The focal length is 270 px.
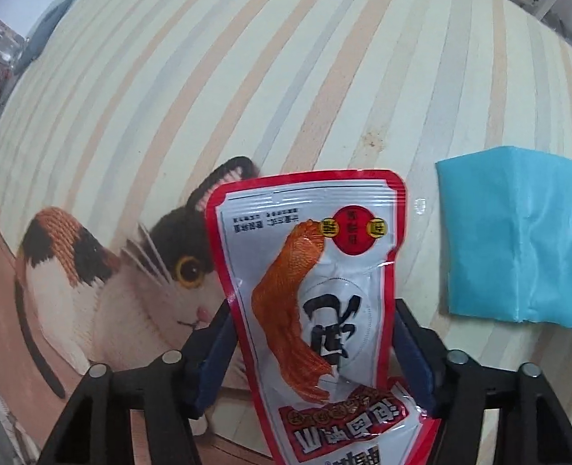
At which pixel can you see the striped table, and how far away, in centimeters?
(266, 85), 15.2 centimeters

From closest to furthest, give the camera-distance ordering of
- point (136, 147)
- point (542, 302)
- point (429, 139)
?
point (542, 302) → point (429, 139) → point (136, 147)

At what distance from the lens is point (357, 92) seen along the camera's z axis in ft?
0.473

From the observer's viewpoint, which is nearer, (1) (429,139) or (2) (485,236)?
(2) (485,236)

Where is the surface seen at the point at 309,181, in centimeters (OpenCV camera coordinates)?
(0.8, -1.7, 8.9)

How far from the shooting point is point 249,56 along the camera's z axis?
0.158 metres

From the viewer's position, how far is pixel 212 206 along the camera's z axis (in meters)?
0.093

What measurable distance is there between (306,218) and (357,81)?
0.360 feet

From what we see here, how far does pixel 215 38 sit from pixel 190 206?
13.1 cm

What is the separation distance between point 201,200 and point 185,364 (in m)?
0.098

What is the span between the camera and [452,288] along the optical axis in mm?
125

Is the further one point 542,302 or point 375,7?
point 375,7

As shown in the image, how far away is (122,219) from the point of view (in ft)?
0.514

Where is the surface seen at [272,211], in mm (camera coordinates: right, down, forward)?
(-5, -7, 91)

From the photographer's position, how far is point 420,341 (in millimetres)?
79

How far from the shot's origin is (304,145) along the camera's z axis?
0.144 m

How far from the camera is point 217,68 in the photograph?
160 mm

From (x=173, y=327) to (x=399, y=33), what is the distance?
248mm
